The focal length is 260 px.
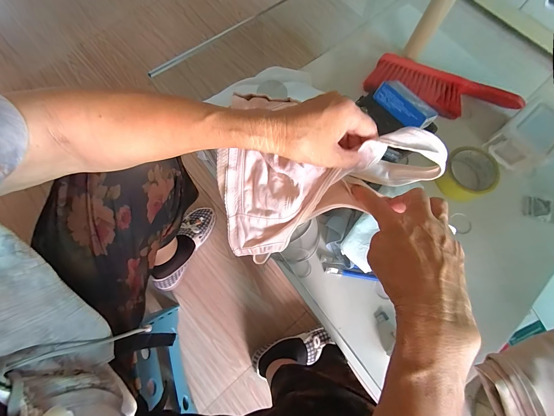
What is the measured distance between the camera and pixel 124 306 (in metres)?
0.39

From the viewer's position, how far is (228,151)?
0.33m

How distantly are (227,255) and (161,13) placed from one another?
38.77 inches

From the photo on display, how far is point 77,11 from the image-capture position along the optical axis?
1096 mm

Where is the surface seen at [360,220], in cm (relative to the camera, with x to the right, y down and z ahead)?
(13.8, 2.1, 43.7)

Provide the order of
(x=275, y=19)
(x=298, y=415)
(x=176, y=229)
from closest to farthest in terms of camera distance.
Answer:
(x=298, y=415) < (x=176, y=229) < (x=275, y=19)

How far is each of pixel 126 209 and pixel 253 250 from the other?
0.17m

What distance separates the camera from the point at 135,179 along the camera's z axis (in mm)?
331

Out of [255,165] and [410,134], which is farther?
[255,165]

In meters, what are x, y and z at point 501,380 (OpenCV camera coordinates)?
(0.211, 0.161, 0.248)

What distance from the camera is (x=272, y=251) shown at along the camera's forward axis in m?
0.30

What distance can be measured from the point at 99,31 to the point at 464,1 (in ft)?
4.57

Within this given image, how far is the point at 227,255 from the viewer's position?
752mm

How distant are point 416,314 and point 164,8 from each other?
1315 millimetres

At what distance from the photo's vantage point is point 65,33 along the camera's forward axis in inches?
40.67

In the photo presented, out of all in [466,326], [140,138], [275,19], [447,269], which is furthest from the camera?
[275,19]

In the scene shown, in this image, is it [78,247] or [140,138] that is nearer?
[140,138]

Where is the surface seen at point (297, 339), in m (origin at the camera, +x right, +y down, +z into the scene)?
(0.049, 0.318, 0.639)

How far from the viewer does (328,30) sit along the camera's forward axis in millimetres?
965

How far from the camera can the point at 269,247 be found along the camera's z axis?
299 mm

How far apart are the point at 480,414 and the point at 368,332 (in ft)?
0.88

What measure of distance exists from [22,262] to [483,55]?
155.0 centimetres

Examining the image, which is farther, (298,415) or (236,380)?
(236,380)
